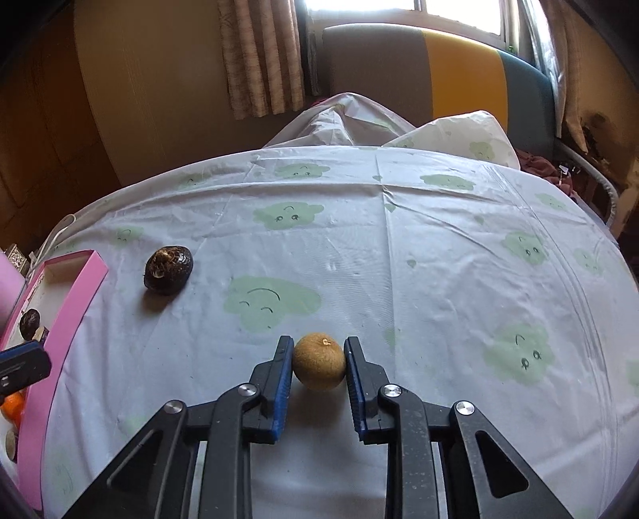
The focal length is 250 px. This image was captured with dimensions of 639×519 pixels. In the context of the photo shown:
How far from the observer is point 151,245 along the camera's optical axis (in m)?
0.221

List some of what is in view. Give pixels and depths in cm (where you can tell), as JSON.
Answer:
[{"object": "pink tray", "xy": [75, 287]}, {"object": "tan fruit", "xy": [319, 361], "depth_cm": 10.4}]

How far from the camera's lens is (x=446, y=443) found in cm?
6.1

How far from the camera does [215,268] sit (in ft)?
0.618

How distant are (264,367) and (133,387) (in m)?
0.114

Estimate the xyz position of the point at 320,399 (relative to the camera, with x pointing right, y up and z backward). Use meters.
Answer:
(0.002, -0.062, -0.116)

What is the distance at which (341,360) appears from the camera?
4.19 inches

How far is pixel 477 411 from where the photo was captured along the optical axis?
6.2cm

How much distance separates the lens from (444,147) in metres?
0.398

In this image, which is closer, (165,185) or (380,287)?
(380,287)

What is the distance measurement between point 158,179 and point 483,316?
1.484ft

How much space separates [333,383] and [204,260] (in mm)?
152

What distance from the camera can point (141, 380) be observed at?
0.407 feet

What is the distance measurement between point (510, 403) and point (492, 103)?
1104 mm

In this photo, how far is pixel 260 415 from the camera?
0.070m

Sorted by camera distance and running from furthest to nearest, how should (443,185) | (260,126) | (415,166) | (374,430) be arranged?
(260,126) > (415,166) > (443,185) > (374,430)

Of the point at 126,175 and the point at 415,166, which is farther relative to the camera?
the point at 126,175

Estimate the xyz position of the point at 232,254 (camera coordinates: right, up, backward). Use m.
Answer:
(-0.072, 0.021, -0.197)
